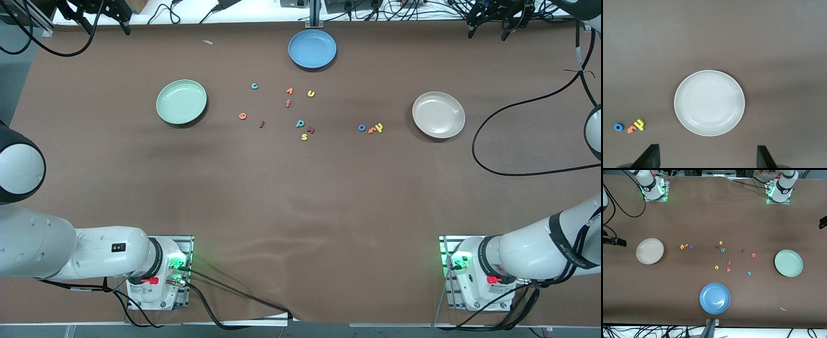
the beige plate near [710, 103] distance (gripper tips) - 12.7 in.
